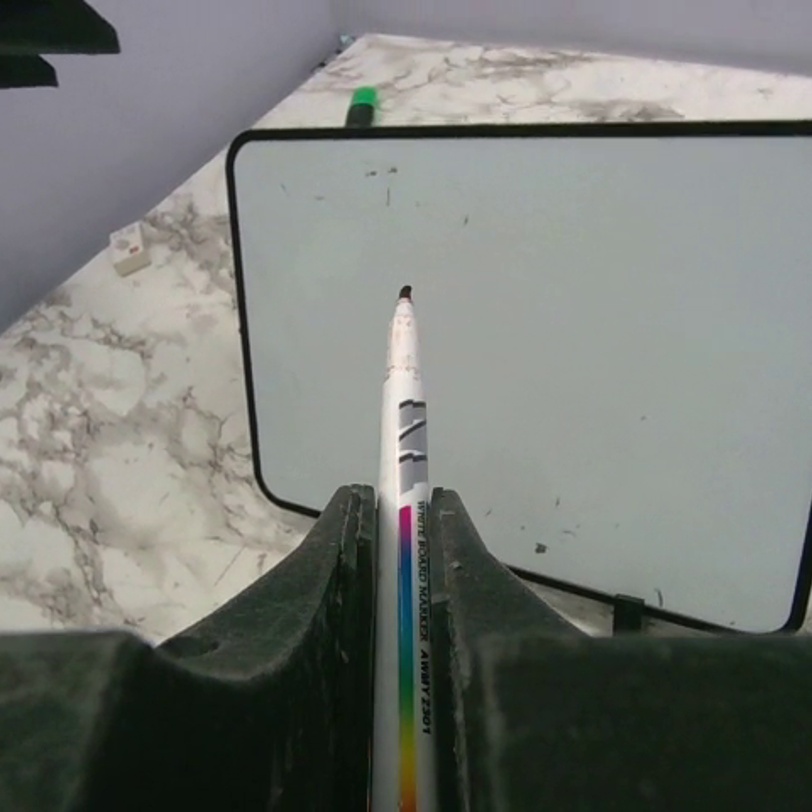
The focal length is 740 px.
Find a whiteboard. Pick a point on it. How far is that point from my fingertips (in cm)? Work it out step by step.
Where the fingertips would meet: at (406, 505), depth ≈ 14.9 cm
Whiteboard: at (635, 261), depth ≈ 28.9 cm
Ahead = object depth − fingertip depth = 28.9 − 14.9 = 14.0 cm
Right of the fingertips ≈ 8.5 cm
Down from the fingertips ≈ -7.8 cm
Total distance = √(ahead² + right² + down²) = √(14.0² + 8.5² + (-7.8)²) = 18.1 cm
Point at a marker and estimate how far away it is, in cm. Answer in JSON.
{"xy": [405, 757], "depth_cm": 10.1}
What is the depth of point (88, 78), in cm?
70.1
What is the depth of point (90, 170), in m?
0.734
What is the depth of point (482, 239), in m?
0.319
